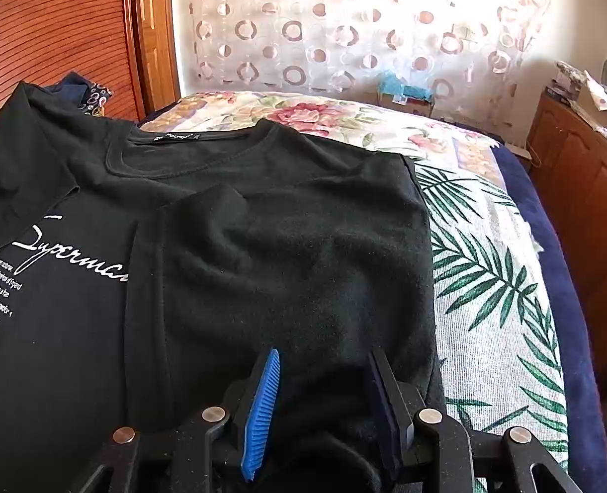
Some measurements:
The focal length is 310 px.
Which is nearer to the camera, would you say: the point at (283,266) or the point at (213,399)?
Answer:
the point at (213,399)
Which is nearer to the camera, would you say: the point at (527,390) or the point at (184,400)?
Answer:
the point at (184,400)
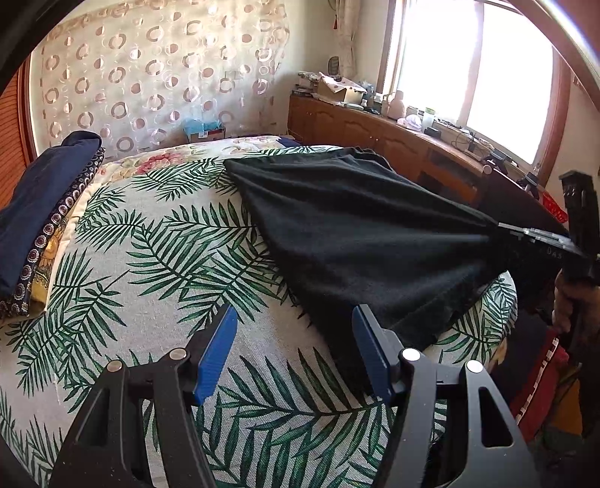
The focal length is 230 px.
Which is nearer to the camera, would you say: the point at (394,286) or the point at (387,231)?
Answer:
the point at (394,286)
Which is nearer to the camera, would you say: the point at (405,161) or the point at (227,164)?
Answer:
the point at (227,164)
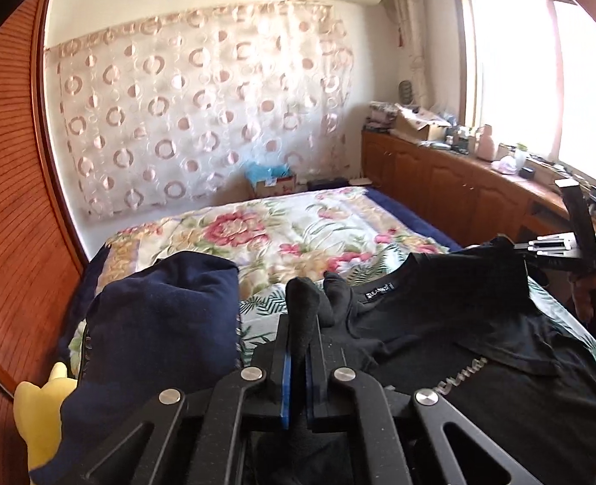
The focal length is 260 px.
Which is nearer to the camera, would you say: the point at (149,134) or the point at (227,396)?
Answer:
the point at (227,396)
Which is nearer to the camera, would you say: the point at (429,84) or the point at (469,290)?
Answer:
the point at (469,290)
